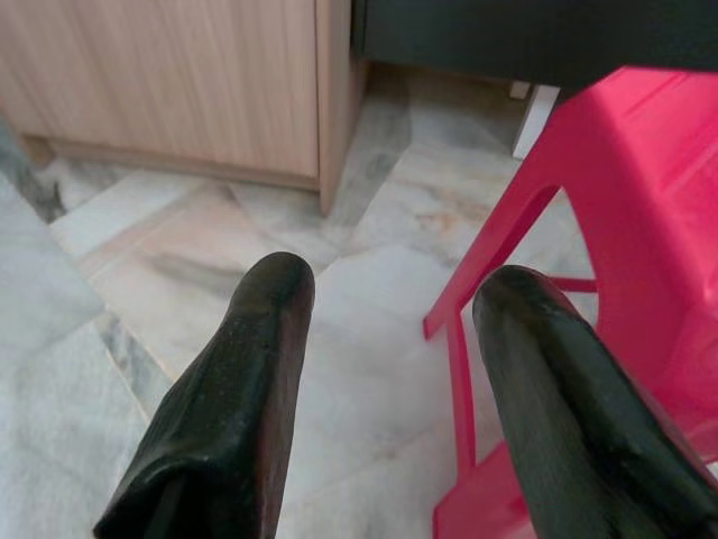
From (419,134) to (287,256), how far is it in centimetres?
99.2

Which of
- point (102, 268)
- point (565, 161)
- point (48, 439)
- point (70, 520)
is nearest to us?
point (565, 161)

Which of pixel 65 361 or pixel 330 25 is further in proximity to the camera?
pixel 65 361

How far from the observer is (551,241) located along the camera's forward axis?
2.795 feet

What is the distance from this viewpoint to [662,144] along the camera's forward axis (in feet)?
0.93

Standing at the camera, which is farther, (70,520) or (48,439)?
(48,439)

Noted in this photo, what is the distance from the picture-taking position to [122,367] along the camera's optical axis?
659mm

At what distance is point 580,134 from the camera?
335mm

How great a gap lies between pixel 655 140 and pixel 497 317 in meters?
0.26

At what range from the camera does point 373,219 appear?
865 millimetres

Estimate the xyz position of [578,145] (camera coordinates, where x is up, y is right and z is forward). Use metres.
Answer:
(0.089, 0.161, 0.336)

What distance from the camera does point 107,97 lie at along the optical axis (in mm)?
725

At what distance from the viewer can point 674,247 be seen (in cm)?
23.2

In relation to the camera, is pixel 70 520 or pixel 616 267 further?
pixel 70 520

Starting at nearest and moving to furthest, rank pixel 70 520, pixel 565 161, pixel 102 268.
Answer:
pixel 565 161 < pixel 70 520 < pixel 102 268

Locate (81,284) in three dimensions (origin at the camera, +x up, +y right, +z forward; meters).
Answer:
(-0.032, -0.459, 0.745)

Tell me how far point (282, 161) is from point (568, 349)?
29.34 inches

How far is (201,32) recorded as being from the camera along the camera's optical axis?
608mm

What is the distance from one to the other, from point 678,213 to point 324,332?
535 mm

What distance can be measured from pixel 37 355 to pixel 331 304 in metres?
0.44

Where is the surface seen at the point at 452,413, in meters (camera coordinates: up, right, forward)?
(-0.207, 0.128, 0.636)

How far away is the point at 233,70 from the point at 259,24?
0.09 metres

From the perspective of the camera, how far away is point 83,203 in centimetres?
85.2
